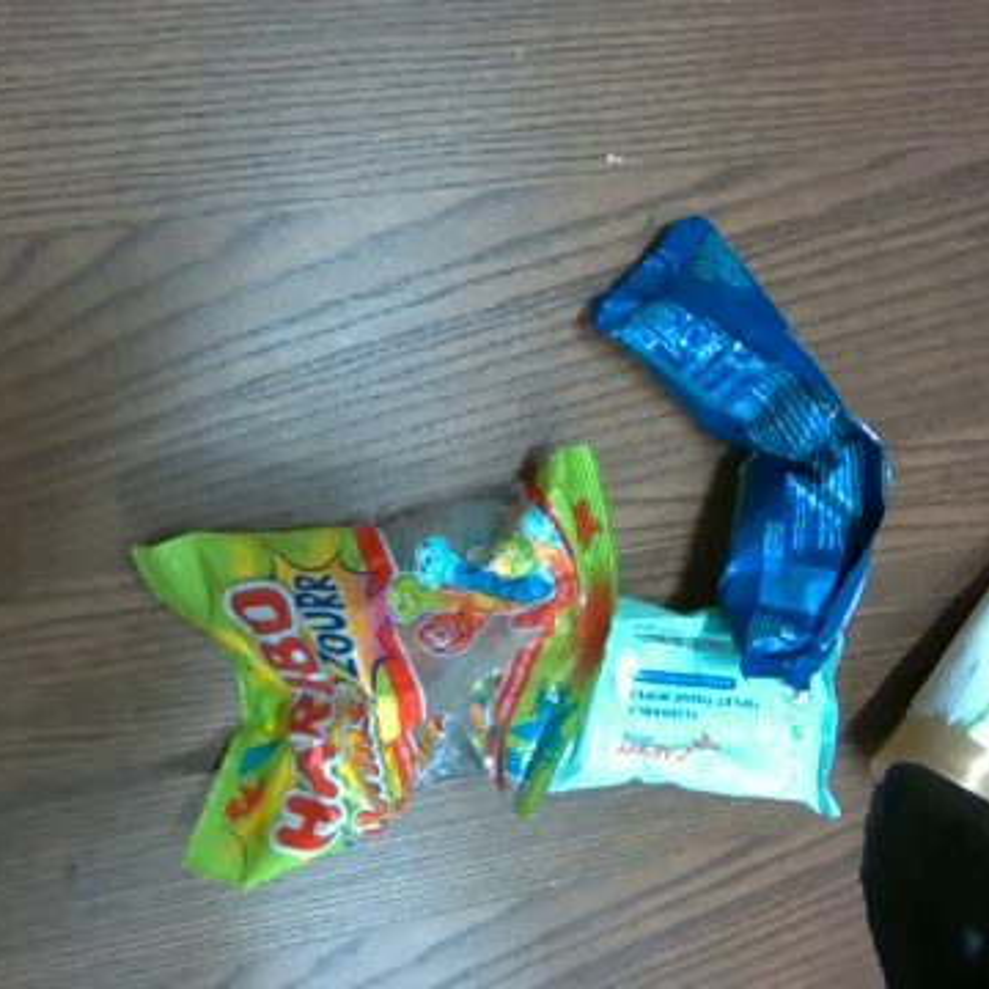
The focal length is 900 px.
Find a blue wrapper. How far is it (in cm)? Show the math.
Location: (688, 311)
Endpoints: (670, 228), (843, 629)
Size in the image = sqrt((843 - 670)**2 + (629 - 228)**2) = 437 px
Physical size ~ 16.2 cm
Depth = focal length * physical size / size in the image = 900 * 16.2 / 437 = 33.4 cm
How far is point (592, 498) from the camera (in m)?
0.324
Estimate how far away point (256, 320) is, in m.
0.321
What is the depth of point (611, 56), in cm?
33.4
